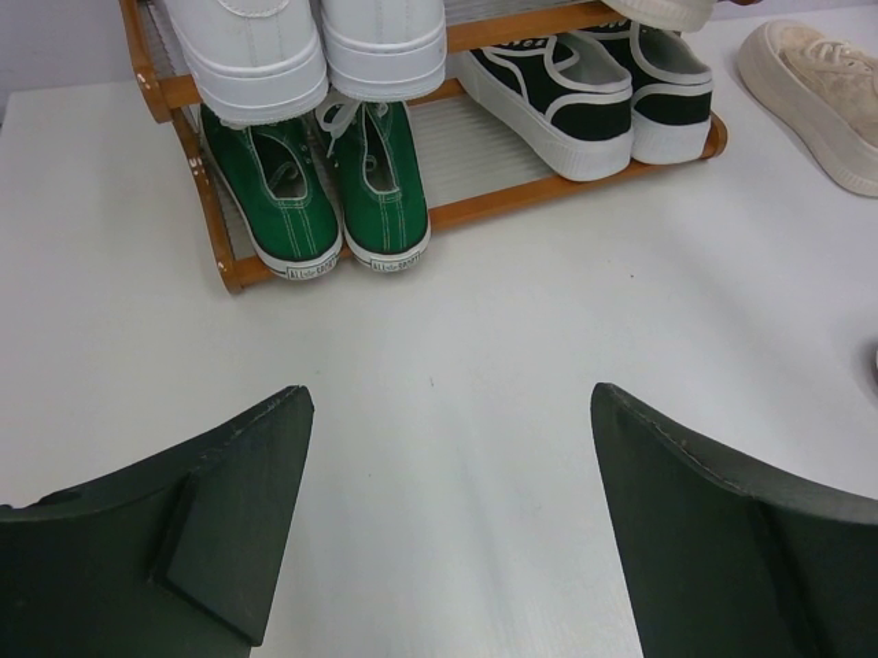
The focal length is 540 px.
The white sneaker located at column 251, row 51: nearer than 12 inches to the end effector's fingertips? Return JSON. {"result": true}
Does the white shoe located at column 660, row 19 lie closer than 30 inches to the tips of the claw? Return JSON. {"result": true}
